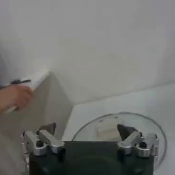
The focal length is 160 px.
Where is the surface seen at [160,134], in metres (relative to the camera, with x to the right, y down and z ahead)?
(0.202, 0.132, 0.444)

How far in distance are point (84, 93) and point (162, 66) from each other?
14.28 inches

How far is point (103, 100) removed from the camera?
742 millimetres

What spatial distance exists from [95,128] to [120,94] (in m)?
0.250

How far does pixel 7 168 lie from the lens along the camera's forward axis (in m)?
1.036

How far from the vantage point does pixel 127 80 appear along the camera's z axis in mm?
715

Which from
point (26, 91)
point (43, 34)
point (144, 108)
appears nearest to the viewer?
point (26, 91)

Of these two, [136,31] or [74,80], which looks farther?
[74,80]

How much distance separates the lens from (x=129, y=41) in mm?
656

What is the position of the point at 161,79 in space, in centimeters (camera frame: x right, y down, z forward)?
(32.0, -3.4, 69.4)

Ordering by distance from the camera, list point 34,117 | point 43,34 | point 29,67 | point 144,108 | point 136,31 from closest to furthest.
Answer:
point 144,108, point 136,31, point 43,34, point 29,67, point 34,117

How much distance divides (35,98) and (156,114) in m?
0.576

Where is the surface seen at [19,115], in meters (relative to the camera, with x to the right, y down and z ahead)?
(-0.382, 0.156, 0.864)

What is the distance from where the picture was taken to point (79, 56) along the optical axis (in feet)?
2.313

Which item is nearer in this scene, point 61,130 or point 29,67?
point 29,67

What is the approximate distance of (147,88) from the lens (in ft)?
2.342

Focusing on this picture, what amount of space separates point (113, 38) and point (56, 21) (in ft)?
0.820

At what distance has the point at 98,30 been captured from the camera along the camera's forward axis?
656 millimetres

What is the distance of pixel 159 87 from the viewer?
27.37 inches

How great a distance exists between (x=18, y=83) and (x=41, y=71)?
130 mm

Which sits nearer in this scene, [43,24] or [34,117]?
[43,24]

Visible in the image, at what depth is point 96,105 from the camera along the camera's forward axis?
0.718 metres

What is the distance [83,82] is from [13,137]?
566mm
